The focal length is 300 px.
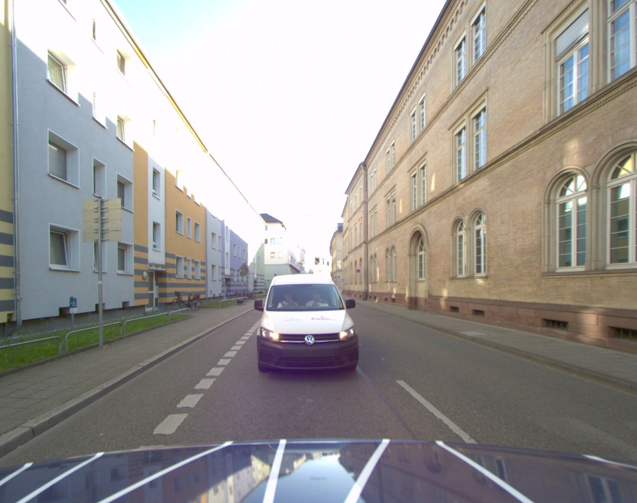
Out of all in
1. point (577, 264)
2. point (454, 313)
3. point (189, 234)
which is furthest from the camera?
point (189, 234)

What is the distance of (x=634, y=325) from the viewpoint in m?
7.00

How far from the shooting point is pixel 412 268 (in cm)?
2010

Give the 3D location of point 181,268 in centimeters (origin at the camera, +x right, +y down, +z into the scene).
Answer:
(-884, 109, 1850)

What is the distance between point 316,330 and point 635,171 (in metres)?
7.92

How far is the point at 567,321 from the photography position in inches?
337

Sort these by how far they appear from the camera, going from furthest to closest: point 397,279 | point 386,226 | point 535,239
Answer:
point 386,226 > point 397,279 > point 535,239

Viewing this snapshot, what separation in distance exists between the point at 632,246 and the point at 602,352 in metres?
2.41

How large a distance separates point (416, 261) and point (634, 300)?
12.9m

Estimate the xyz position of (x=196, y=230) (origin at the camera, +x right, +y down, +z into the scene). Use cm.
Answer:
(-924, -158, 2211)

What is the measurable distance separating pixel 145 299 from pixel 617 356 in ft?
52.4

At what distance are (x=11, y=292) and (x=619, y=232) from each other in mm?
14917

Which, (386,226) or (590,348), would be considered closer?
(590,348)

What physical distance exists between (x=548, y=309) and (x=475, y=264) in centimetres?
724

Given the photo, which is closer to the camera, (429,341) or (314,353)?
(314,353)

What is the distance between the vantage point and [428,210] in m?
17.8

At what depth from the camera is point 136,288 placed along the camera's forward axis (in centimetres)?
1276

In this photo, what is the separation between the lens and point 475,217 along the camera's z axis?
13375 millimetres

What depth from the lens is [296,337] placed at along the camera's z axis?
475 cm

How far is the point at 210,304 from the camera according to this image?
64.4 feet

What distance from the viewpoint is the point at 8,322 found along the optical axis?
6710mm

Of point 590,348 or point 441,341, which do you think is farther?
point 441,341

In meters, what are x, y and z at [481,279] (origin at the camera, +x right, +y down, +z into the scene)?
(6.13, 1.17, 12.50)
